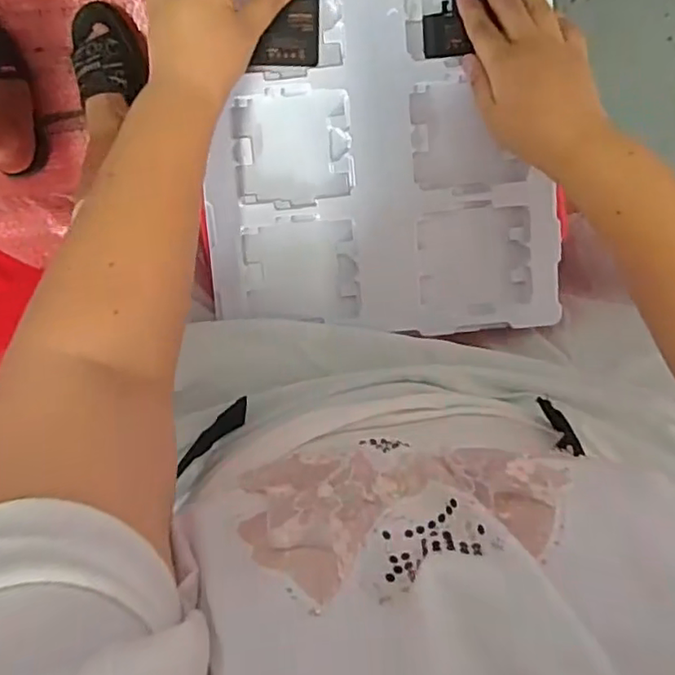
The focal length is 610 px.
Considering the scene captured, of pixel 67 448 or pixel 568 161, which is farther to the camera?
pixel 568 161

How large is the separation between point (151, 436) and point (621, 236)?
289 mm

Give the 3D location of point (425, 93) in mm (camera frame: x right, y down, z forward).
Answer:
(69, -191, 462)

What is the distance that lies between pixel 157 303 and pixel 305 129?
231mm

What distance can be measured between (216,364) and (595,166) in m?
0.292

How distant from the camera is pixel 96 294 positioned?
0.277m

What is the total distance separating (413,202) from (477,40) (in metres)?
0.128

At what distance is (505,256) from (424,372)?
121 millimetres

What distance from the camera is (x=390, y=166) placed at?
0.471 m

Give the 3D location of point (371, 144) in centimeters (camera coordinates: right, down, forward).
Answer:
(2.6, -15.1, 46.4)

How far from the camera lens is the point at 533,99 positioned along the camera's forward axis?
40.2 cm

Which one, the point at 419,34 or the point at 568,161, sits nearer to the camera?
the point at 568,161

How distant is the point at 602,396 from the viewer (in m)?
0.486

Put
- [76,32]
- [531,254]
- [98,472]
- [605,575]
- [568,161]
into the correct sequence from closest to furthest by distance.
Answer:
[605,575] → [98,472] → [568,161] → [531,254] → [76,32]

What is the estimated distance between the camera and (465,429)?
38.9 centimetres

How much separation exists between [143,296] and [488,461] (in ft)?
0.582

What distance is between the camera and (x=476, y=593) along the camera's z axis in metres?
0.227

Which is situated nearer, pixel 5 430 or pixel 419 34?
pixel 5 430

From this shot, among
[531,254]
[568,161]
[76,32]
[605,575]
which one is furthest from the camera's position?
[76,32]

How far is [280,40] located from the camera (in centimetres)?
43.6

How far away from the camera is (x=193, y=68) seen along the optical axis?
13.30 inches

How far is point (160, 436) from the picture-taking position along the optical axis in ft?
0.937

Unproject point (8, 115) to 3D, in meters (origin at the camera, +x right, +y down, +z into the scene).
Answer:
(-0.457, -0.307, 0.780)
